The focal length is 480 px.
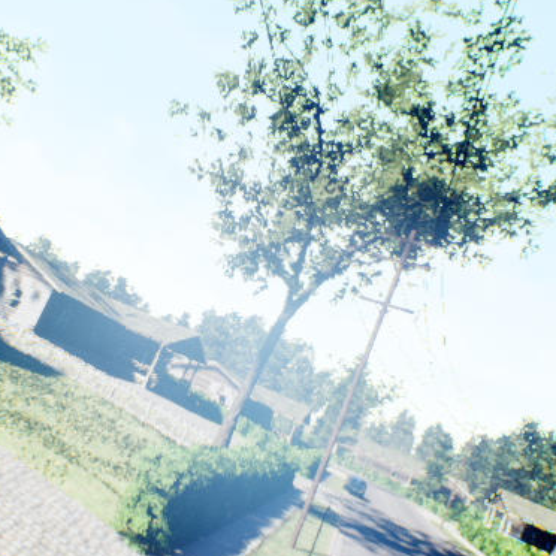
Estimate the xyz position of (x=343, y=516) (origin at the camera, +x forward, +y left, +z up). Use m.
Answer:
(27.69, -3.72, -14.21)

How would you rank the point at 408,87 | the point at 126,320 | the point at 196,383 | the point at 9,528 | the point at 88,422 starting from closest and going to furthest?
the point at 9,528
the point at 408,87
the point at 88,422
the point at 126,320
the point at 196,383

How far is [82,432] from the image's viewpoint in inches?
678

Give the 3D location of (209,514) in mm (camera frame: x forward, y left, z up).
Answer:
(12163, 1852, -6366)

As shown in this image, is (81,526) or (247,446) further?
(247,446)

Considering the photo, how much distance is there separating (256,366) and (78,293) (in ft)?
66.4

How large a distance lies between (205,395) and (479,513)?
54.6m

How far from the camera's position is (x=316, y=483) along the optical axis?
1578 centimetres

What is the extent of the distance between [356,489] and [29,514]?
3930 cm

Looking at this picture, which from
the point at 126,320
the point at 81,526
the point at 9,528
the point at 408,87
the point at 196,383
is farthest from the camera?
the point at 196,383

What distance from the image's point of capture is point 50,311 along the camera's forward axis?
109 feet

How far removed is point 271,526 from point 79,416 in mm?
9009

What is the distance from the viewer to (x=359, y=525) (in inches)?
1069

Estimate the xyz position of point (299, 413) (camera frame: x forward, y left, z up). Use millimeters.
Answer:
(63910, -2620, -18607)

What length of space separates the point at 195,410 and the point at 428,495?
46.5 metres

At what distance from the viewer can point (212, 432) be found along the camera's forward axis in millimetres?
35899

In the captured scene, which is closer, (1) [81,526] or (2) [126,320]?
(1) [81,526]

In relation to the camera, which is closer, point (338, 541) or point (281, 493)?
point (338, 541)

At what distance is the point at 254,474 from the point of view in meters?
17.1

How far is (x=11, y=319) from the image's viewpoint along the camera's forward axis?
107ft

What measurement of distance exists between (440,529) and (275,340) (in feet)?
119

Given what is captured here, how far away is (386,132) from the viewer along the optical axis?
20.3m

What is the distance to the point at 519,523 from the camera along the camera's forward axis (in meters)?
66.1
